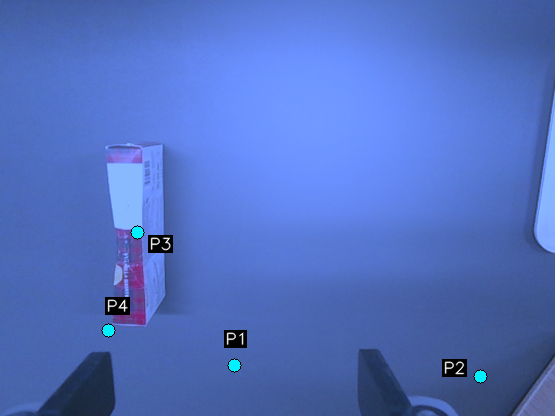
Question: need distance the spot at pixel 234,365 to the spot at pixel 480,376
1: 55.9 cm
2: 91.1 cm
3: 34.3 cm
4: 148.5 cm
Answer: 3

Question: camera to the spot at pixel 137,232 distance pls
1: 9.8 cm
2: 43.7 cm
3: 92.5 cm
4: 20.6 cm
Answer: 2

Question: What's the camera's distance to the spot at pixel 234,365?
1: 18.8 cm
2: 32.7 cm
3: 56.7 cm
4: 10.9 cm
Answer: 3

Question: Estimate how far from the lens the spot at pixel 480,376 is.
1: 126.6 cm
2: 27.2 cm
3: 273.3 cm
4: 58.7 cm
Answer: 4

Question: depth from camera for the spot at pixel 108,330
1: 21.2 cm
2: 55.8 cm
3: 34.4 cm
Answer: 2

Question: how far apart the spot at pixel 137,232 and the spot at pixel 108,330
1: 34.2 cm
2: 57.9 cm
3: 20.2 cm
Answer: 3

